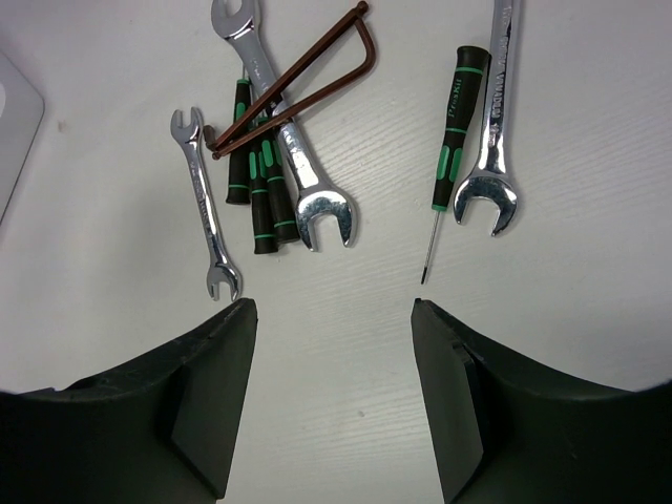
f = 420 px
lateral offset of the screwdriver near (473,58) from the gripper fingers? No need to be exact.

8 cm to the right

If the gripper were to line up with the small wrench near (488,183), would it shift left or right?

Right

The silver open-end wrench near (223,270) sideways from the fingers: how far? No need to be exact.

9 cm to the left

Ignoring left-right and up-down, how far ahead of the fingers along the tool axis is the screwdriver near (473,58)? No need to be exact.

16 cm

